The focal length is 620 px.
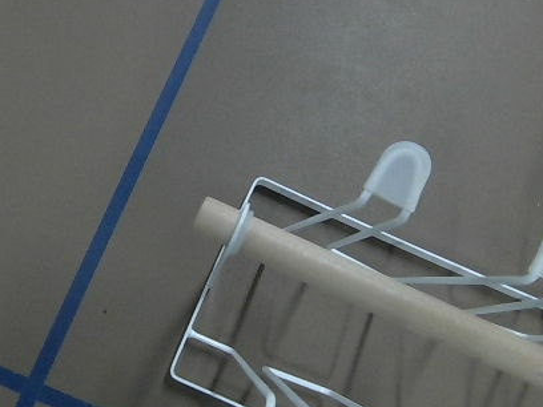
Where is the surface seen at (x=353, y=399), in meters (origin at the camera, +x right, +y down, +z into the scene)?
(0.048, 0.116, 0.371)

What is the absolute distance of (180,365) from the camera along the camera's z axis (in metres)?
0.36

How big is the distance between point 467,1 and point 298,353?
0.878ft

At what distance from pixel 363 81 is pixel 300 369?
19.2 cm

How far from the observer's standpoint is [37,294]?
14.19 inches

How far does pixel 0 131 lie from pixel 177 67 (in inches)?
4.78

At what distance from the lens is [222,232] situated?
20.7cm

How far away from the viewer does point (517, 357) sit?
8.38 inches

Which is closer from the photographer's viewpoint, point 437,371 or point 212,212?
point 212,212

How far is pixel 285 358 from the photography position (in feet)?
1.22

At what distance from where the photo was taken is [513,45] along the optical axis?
437mm

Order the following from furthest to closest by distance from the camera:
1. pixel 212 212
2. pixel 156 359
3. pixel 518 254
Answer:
pixel 518 254
pixel 156 359
pixel 212 212

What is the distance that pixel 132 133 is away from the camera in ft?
1.28

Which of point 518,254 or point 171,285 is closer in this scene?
point 171,285

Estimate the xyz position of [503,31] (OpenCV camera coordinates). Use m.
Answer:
(0.159, -0.118, 0.439)

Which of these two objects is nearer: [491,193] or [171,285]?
[171,285]

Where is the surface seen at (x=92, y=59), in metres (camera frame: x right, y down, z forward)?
(-0.118, -0.095, 0.397)

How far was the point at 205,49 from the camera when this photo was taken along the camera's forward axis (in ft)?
1.34

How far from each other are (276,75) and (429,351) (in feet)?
0.66

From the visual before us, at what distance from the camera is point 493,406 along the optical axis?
38.2 cm

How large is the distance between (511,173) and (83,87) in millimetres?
285

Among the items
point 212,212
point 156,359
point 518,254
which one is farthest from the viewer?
point 518,254

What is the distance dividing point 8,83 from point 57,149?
0.185 ft
